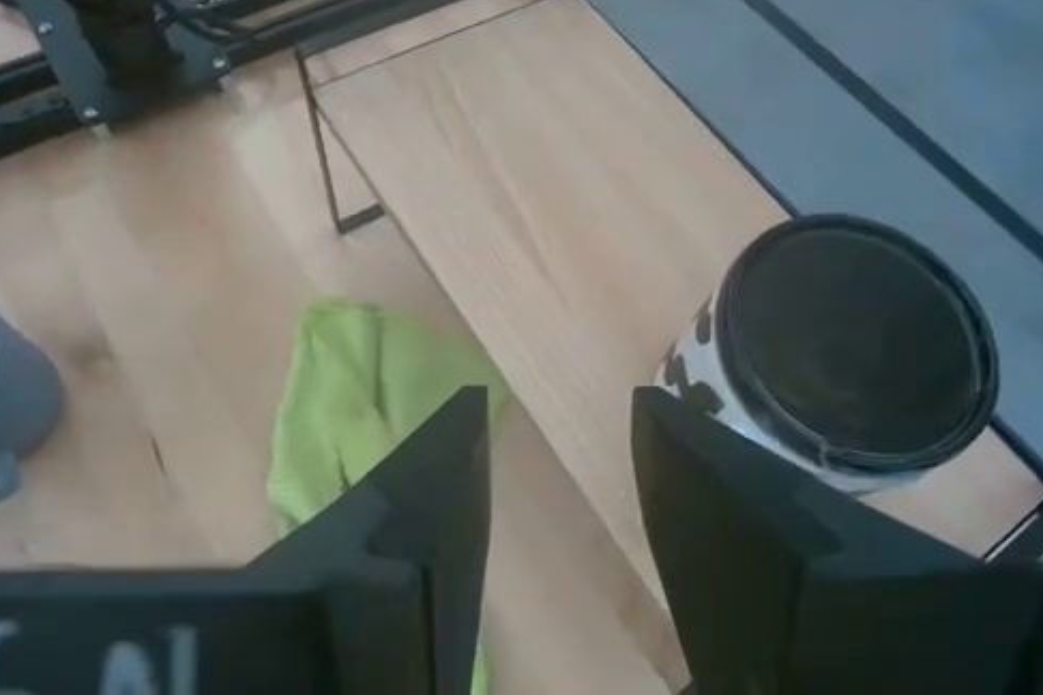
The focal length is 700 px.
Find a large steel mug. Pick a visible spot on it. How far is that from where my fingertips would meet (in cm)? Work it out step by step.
Where the fingertips would meet: at (572, 429), depth ≈ 10.9 cm
Large steel mug: at (850, 352), depth ≈ 25.6 cm
Forward = object depth - fingertip depth = 25.6 - 10.9 = 14.7 cm
Right of the fingertips ≈ 11.7 cm
Down from the fingertips ≈ -0.3 cm
Straight-line distance = sqrt(forward^2 + right^2 + down^2) = sqrt(14.7^2 + 11.7^2 + (-0.3)^2) = 18.8 cm
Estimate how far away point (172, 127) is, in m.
0.573
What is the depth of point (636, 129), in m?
0.429
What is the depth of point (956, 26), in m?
1.973
